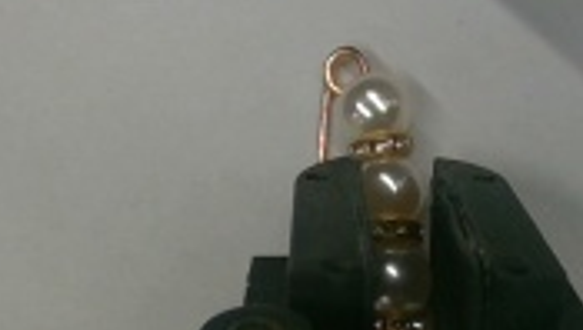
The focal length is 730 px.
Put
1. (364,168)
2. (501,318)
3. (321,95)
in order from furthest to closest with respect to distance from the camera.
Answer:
(321,95) → (364,168) → (501,318)

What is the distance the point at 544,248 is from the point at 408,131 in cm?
3.9

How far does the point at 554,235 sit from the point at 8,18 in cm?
10.6

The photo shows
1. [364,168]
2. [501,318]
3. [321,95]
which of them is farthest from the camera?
[321,95]

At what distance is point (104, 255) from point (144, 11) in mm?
44

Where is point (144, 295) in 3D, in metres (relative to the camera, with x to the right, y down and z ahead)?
(-0.025, 0.022, 0.126)

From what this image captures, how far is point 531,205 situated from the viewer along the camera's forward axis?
0.359ft

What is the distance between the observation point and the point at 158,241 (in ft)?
0.416

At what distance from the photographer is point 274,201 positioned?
121mm

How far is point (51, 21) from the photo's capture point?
0.137 m

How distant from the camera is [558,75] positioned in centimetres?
11.0

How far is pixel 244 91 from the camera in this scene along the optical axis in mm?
125

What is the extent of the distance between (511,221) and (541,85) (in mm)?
39

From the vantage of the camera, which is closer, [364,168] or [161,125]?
[364,168]

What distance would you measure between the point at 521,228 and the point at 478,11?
0.048 m

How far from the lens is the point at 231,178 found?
0.406ft

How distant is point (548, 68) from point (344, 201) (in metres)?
0.046

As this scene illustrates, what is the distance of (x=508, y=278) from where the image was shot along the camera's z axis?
0.069 metres

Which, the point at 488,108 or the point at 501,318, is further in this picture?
the point at 488,108

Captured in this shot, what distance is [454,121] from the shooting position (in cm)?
11.4

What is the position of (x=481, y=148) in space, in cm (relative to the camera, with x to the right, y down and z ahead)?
(3.0, -0.3, 11.3)

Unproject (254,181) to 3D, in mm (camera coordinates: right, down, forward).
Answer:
(-6, 3, 123)

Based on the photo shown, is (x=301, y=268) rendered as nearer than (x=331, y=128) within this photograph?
Yes
